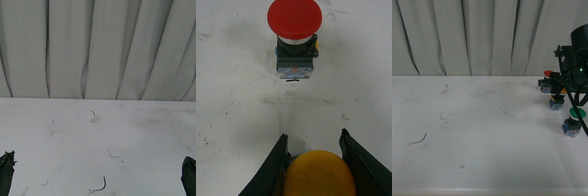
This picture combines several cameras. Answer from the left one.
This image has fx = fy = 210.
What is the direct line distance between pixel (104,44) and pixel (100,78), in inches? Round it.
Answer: 4 in
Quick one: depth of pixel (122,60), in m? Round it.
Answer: 0.63 m
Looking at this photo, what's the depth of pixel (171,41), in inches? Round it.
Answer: 24 in
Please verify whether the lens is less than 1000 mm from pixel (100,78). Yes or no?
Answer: Yes
